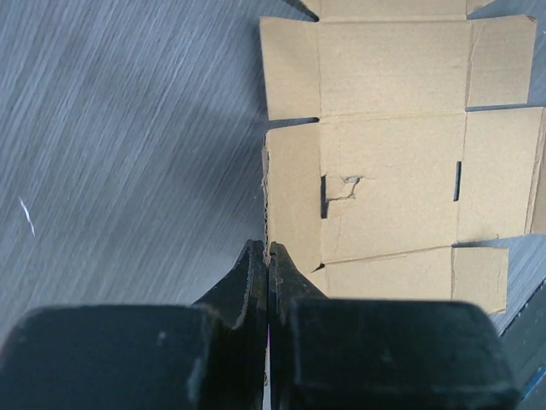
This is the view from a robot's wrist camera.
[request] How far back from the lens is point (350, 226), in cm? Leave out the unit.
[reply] 23.7
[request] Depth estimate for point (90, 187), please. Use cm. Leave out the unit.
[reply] 21.3
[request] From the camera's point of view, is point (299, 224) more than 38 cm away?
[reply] no
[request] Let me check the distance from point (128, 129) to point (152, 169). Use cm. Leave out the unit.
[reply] 2.8
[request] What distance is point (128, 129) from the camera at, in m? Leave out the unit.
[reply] 0.208
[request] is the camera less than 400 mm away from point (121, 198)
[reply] yes
